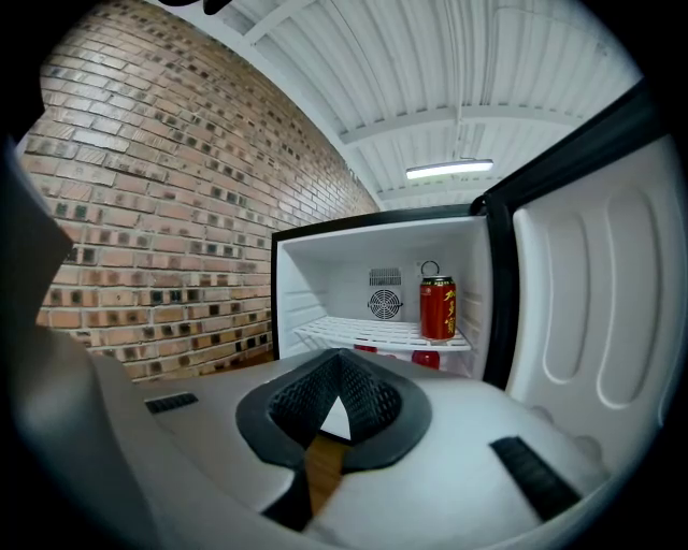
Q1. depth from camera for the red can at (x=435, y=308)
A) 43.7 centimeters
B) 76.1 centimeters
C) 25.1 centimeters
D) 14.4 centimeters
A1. C)

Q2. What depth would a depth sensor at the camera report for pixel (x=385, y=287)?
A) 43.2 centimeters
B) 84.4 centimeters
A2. A)

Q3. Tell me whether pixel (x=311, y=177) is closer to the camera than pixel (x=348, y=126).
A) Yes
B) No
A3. A)

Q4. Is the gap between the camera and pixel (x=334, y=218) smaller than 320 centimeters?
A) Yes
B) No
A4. A)

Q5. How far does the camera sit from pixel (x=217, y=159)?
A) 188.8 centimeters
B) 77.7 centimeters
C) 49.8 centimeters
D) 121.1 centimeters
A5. C)

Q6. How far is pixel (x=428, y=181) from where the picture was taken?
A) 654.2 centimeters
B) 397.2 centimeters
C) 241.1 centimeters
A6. C)

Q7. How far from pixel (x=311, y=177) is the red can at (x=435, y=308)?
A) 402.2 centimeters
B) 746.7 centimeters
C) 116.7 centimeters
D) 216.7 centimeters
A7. C)

